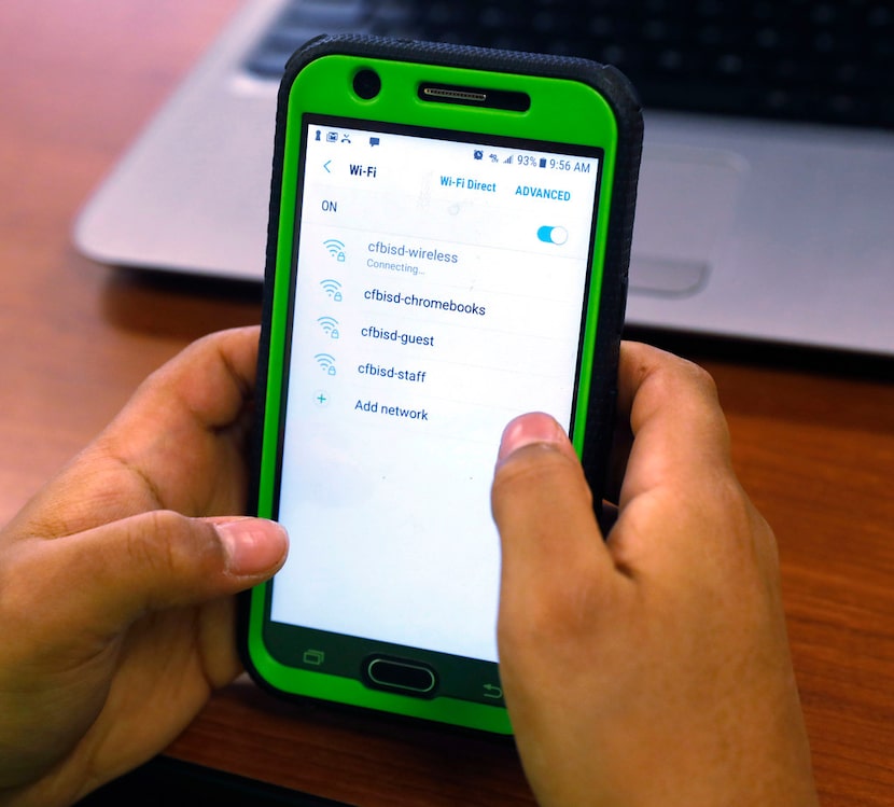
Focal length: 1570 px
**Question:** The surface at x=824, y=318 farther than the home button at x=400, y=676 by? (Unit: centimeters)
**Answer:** 5.6

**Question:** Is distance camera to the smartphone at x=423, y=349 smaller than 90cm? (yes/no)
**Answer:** yes

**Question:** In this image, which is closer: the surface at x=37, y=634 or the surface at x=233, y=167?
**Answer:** surface at x=37, y=634

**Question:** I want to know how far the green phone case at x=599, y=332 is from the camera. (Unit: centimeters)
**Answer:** 34.1

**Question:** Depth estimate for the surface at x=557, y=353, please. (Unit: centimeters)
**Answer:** 34.5

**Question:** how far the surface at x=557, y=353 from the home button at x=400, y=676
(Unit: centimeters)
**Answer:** 8.1

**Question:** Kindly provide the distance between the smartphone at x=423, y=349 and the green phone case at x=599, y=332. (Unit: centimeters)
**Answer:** 4.0

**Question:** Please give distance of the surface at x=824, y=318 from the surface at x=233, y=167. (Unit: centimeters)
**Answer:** 17.6

